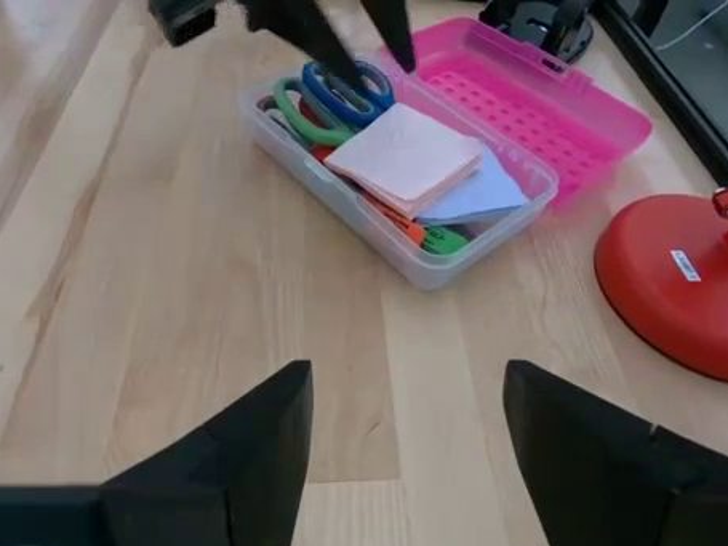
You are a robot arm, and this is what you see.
If paint floods the photo upward from the bottom, does the blue-handled scissors @ (349, 111) stay clear of it longer than the green eraser @ (442, 242)? Answer: Yes
Trimming the image from the bottom edge upward, which of the blue-handled scissors @ (349, 111) or the green eraser @ (442, 242) stays visible longer? Answer: The blue-handled scissors
